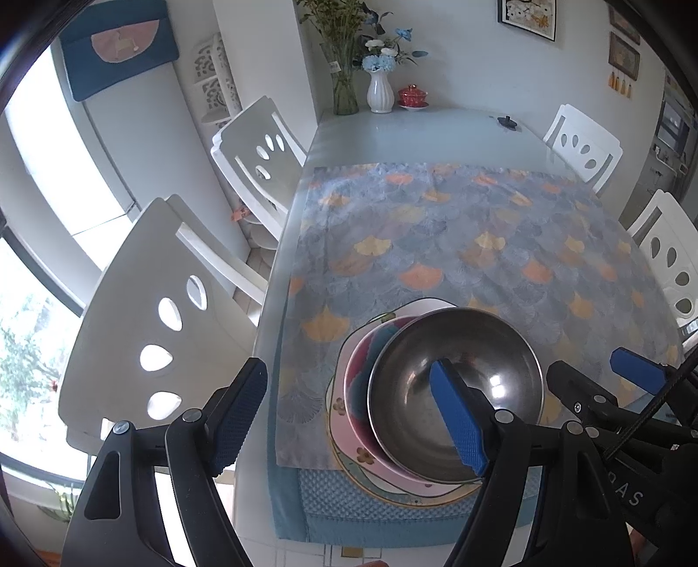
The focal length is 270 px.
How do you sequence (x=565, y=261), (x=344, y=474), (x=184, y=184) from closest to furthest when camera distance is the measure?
(x=344, y=474)
(x=565, y=261)
(x=184, y=184)

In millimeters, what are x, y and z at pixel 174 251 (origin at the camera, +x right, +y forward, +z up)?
(-240, 316, 55)

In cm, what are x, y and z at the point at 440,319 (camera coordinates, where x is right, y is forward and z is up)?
(6.5, 17.6, -1.9)

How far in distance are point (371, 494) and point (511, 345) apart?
0.564 feet

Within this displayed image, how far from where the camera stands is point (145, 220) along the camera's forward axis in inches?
10.48

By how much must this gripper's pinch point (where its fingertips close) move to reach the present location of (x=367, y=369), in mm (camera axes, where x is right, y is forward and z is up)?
(15, 53, -20)

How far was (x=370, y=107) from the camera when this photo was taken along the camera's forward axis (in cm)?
78.2

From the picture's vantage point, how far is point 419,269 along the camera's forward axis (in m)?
0.360

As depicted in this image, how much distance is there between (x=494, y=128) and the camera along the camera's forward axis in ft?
2.221

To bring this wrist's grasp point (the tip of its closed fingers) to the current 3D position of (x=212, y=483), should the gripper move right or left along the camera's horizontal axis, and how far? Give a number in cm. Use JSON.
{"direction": "left", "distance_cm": 3.5}

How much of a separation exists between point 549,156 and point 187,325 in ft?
3.260

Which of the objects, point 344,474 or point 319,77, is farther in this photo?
point 319,77

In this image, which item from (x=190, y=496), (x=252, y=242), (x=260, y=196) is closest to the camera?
(x=190, y=496)

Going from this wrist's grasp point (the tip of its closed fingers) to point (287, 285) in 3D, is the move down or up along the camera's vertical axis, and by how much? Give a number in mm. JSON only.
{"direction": "up", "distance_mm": 42}

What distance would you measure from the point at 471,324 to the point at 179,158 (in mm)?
1110

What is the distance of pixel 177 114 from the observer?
71.9 centimetres

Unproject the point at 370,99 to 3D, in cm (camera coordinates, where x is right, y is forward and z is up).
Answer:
(8.2, 73.7, 65.1)

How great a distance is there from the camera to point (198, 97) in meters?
0.742

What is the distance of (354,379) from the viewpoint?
181mm

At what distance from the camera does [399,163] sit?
0.541m

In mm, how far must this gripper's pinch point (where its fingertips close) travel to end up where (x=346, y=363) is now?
116

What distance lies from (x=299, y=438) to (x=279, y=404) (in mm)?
45

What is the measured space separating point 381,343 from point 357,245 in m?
0.232

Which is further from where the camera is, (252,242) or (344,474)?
(252,242)

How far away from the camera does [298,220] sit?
46.1 centimetres

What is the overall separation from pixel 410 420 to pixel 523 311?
0.251 meters

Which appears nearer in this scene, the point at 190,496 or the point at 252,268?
the point at 190,496
